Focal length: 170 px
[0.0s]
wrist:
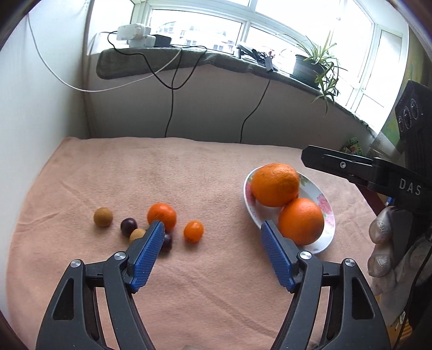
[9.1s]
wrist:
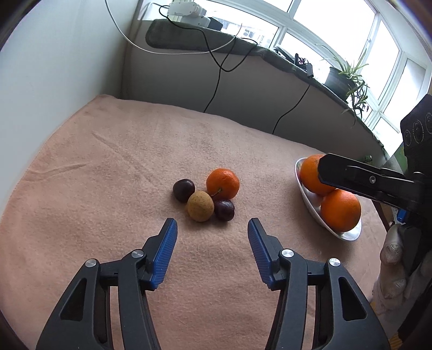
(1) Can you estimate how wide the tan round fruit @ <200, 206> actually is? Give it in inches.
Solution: 1.1 inches.
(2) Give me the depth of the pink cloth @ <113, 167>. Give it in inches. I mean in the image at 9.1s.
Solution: 6.6 inches.
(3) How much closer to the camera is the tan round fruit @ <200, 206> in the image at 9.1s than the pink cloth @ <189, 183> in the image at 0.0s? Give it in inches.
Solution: 4.3 inches.
